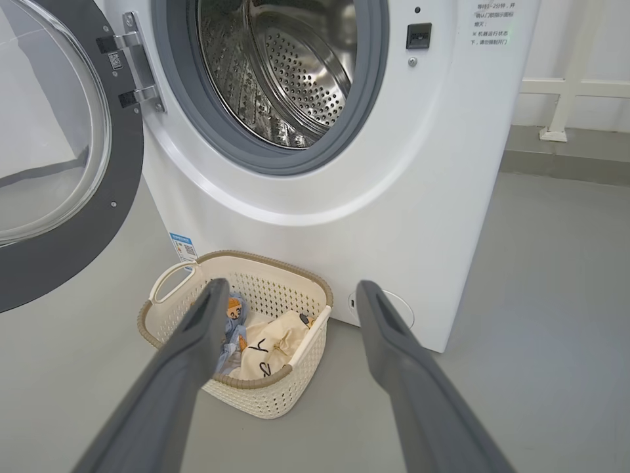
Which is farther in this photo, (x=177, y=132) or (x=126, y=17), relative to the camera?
(x=177, y=132)

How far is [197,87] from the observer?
45.9cm

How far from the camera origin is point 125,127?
0.443 m

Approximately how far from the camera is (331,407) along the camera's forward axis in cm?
47.1

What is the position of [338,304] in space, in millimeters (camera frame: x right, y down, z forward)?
(39, 114, 548)

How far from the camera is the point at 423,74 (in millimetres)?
318

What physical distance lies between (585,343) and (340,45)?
626 mm

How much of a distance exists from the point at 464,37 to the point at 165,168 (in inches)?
18.80

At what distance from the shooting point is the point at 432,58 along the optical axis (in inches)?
12.07

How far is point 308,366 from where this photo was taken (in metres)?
0.442

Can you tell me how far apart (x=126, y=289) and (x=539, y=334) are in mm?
810

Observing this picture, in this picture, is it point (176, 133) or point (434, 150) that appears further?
point (176, 133)

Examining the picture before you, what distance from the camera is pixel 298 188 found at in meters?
0.470

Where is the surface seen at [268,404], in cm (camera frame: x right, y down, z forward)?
(-6.0, 21.3, 40.5)

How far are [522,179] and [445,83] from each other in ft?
2.647

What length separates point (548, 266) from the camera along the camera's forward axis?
2.221 ft

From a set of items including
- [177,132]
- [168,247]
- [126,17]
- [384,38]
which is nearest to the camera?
[384,38]

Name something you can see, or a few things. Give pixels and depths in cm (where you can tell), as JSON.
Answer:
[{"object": "white rail", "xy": [604, 89], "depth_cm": 87.3}, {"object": "steel drum", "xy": [283, 73]}, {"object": "basket", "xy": [256, 394], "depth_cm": 38.0}]
